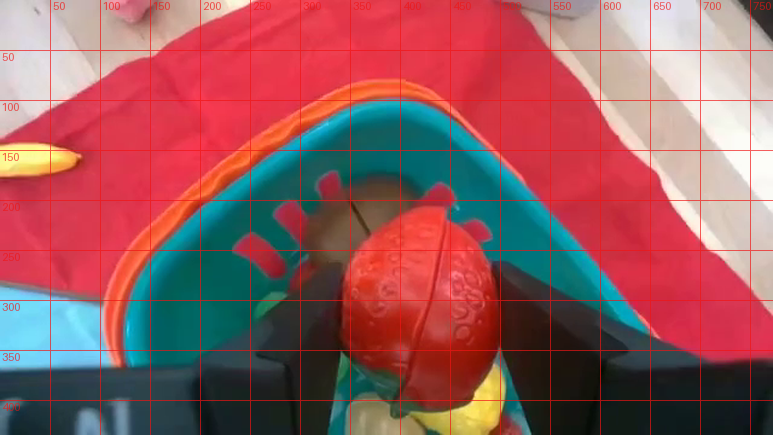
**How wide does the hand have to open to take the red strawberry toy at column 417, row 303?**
about 41 millimetres

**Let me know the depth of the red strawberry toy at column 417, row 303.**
about 82 millimetres

